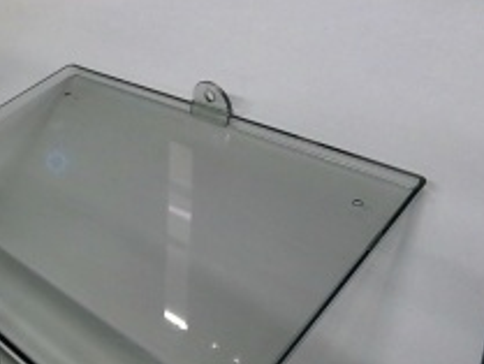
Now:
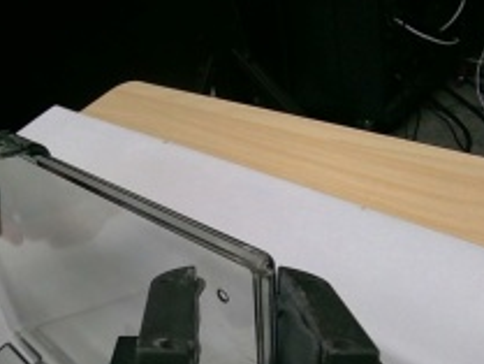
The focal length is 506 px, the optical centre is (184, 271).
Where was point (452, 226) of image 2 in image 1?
out of view
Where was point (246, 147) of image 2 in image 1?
out of view
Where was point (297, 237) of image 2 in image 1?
[197, 28]
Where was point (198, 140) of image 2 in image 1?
out of view
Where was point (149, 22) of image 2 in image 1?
out of view
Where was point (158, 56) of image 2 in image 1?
out of view
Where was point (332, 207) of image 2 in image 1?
out of view
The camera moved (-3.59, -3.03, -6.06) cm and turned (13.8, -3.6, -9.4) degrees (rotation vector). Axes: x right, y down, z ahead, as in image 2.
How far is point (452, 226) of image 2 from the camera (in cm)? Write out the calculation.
Match in image 1: out of view, so can't triangulate
Depth ~ 31.6 cm
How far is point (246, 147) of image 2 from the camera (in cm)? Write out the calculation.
Match in image 1: out of view, so can't triangulate
Depth ~ 44.4 cm
